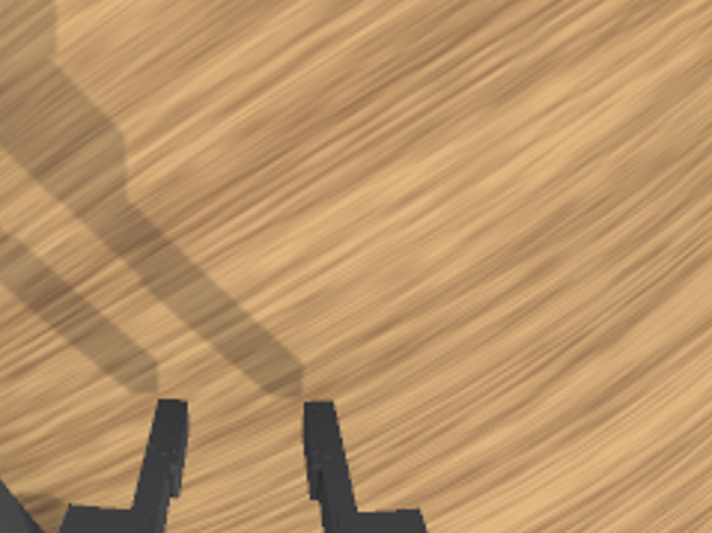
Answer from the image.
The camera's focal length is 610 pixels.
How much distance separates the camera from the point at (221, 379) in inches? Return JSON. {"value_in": 5.6}
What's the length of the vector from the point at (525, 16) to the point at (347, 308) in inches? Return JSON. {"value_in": 3.0}
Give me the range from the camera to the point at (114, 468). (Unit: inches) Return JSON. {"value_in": 5.8}
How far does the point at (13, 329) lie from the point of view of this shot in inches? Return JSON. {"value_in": 5.1}
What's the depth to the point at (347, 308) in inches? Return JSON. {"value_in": 5.5}
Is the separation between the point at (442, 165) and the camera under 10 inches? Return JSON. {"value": true}
